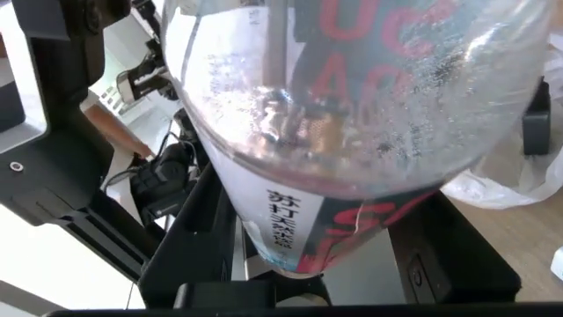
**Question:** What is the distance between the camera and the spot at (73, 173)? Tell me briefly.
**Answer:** Depth: 22.9 centimeters.

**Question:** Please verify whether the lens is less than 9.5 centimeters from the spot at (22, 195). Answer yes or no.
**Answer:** No

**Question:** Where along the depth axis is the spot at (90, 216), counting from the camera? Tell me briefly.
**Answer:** About 26.0 centimeters from the camera.

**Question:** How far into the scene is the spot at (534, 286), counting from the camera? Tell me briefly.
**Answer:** 41.9 centimeters.

